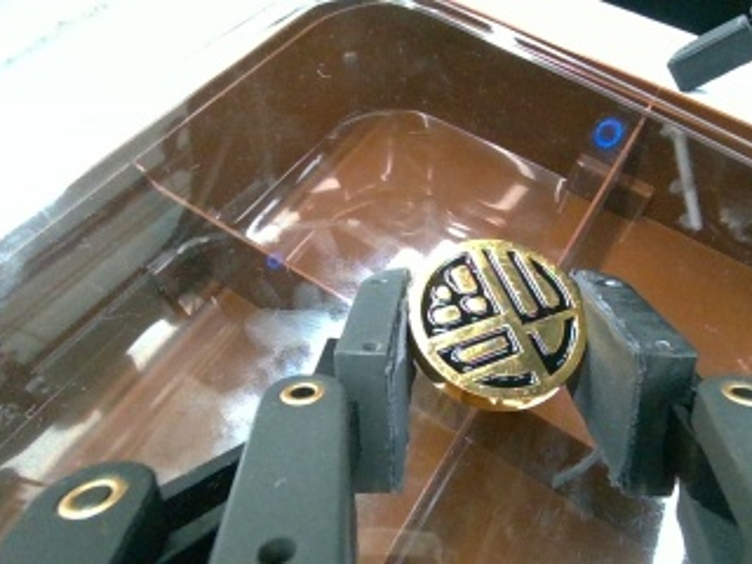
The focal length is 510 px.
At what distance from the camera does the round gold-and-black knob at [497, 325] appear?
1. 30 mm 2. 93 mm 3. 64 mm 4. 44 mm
2. 93 mm
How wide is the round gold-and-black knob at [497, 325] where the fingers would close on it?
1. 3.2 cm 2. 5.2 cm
1. 3.2 cm
